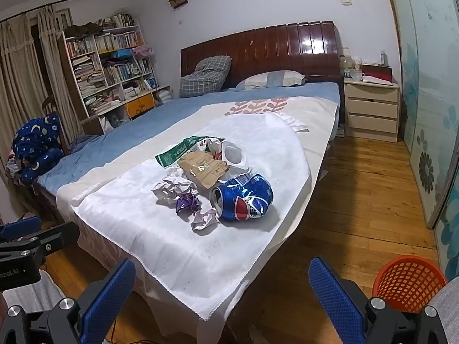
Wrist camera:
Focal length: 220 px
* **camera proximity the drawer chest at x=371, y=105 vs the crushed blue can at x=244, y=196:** The crushed blue can
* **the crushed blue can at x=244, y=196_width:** 104 millimeters
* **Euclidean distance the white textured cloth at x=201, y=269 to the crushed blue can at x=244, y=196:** 138 millimeters
